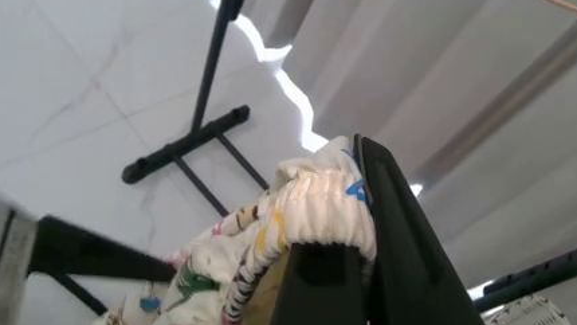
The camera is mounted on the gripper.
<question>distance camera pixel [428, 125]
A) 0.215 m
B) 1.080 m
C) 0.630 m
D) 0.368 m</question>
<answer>B)</answer>
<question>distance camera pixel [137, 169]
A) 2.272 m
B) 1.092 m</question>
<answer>B)</answer>
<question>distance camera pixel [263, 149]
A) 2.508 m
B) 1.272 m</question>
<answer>B)</answer>
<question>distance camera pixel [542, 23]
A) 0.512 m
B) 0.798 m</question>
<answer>B)</answer>
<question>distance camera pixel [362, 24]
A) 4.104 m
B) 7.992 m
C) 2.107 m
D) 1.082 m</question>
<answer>D)</answer>
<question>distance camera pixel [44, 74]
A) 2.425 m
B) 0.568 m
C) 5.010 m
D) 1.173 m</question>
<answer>D)</answer>
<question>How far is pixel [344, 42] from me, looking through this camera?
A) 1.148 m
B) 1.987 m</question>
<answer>A)</answer>
